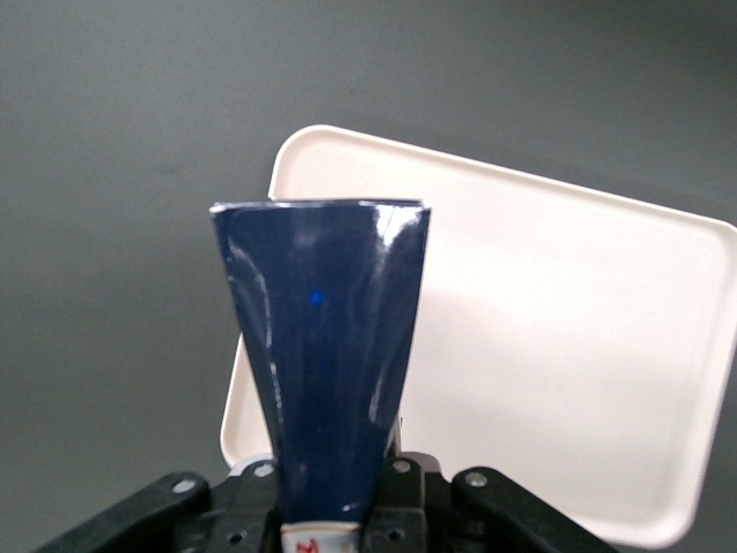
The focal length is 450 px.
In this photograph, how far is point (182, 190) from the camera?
12.07 inches

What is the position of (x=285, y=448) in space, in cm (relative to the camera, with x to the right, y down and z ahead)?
(-1.9, 3.6, 9.7)

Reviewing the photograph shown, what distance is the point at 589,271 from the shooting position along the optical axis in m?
0.32

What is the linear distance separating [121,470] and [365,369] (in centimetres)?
29.6

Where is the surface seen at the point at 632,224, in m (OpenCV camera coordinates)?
(0.189, -0.042, 0.321)

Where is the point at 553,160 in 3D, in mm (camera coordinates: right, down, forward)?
(130, -87, 320)

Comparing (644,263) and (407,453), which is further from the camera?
(644,263)

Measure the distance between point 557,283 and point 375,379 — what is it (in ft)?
0.86

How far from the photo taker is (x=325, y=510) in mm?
98

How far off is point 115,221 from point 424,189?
21.3cm

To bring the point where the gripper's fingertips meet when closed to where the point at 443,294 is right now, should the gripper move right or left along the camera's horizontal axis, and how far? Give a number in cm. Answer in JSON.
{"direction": "right", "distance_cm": 6.3}

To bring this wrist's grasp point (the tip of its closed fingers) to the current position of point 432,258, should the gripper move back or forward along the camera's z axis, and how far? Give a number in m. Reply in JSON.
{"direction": "forward", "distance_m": 0.151}

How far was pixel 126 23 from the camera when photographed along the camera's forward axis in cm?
29.9

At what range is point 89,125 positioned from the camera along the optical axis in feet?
0.98

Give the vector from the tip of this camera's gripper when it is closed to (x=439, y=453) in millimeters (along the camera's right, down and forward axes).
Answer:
(60, 68, 149)

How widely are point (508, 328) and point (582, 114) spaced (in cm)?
16.2

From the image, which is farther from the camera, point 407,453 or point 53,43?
point 53,43

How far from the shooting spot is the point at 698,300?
0.32 m

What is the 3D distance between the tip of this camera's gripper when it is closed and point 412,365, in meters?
0.16

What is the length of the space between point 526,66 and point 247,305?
30.4 centimetres

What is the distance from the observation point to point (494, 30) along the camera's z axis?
0.31 metres

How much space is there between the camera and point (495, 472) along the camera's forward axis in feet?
0.36

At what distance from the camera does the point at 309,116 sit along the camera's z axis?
310mm

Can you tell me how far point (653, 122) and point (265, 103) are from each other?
277 mm
